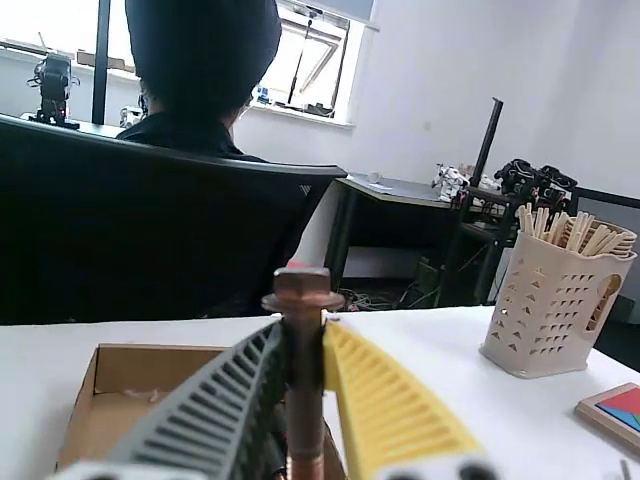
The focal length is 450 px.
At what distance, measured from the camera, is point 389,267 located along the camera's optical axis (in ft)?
7.718

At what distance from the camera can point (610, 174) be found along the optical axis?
2.161m

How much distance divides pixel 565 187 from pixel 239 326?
4.736ft

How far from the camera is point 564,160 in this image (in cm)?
238.3

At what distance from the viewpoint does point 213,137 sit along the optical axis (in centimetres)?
65.5

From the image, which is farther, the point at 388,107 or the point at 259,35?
the point at 388,107

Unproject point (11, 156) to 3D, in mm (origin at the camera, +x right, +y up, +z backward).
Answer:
(-349, 95, -512)

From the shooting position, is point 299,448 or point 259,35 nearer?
point 299,448

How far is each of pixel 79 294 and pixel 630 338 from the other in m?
1.311

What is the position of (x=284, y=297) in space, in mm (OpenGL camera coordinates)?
(-9, -15, -121)

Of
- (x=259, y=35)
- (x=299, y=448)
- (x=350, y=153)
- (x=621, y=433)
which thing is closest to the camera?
(x=299, y=448)

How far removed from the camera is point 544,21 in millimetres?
2397

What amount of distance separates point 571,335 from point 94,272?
2.041 ft

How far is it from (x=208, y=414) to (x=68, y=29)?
86.03 inches

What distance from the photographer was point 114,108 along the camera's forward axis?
189.5 centimetres

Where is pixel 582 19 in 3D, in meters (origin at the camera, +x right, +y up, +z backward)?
(1.332, 1.118, -2.286)

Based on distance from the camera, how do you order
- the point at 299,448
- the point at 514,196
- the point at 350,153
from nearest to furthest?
the point at 299,448 → the point at 514,196 → the point at 350,153

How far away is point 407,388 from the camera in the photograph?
0.097 meters

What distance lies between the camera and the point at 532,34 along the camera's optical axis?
2.403m

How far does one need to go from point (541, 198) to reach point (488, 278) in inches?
14.97

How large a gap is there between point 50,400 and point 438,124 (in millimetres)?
2293

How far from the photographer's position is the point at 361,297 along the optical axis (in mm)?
2205

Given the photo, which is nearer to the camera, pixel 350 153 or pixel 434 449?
pixel 434 449
